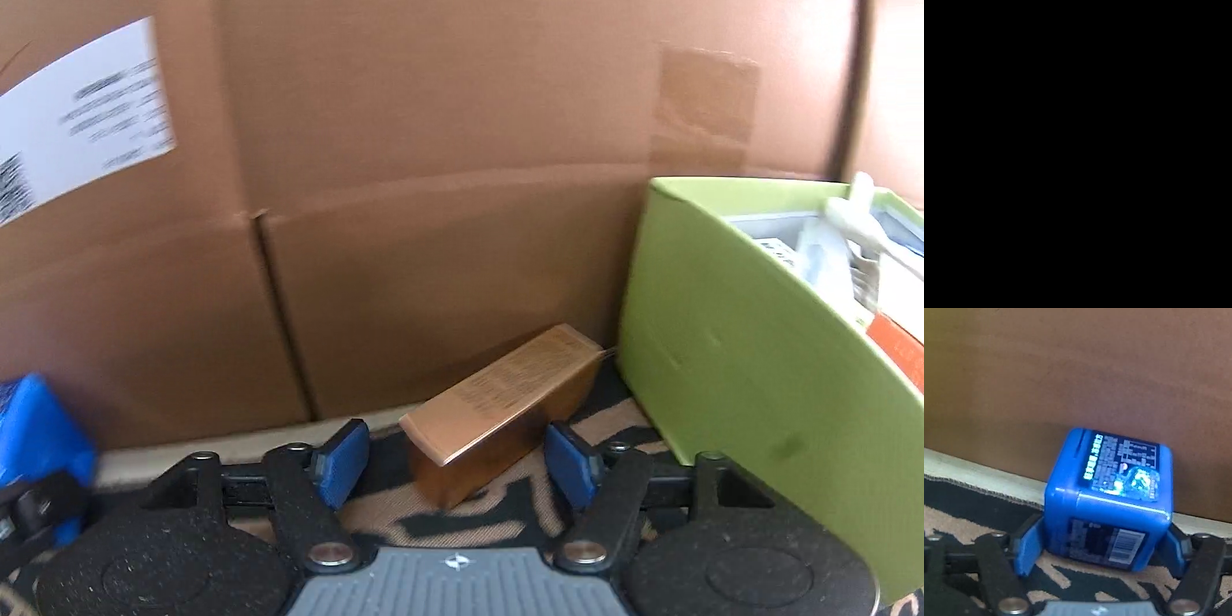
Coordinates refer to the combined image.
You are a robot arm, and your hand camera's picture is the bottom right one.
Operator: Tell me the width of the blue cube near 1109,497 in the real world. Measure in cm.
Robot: Roughly 5.2 cm.
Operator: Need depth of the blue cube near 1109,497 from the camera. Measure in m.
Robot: 0.118 m from the camera.
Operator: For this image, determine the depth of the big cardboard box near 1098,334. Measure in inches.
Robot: Roughly 4.9 in from the viewpoint.
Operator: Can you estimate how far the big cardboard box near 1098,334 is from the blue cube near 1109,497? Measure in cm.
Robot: Estimated: 7.2 cm.
